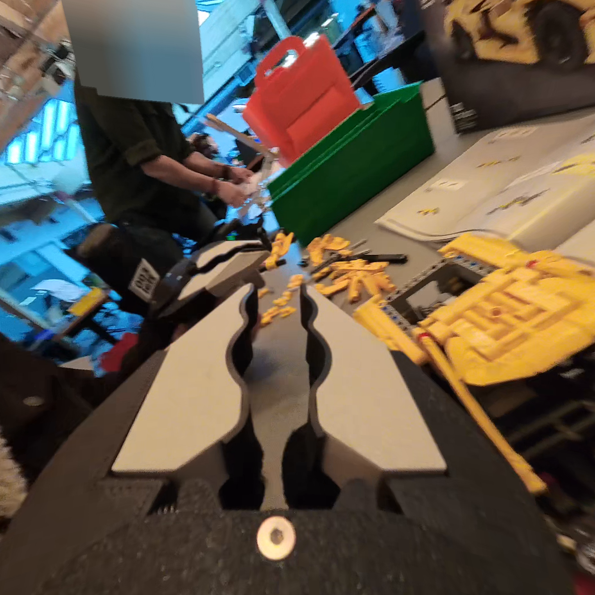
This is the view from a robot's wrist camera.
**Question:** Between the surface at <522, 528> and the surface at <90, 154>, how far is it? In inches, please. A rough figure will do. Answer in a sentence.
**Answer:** The vector from the surface at <90, 154> to the surface at <522, 528> has a length of 59 inches.

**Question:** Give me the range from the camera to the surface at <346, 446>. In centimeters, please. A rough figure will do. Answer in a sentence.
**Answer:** The surface at <346, 446> sits 7 centimeters from the camera.

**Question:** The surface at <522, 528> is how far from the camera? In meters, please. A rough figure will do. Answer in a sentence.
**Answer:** The distance between the lens and the surface at <522, 528> is 0.05 meters.

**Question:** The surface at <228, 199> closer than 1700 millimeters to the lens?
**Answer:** yes

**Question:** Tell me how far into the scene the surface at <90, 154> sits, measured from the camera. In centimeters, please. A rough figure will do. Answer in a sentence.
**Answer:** The surface at <90, 154> has a depth from the camera of 118 centimeters.

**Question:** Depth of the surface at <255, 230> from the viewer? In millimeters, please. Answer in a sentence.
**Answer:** In camera coordinates, the surface at <255, 230> has a depth of 880 millimeters.

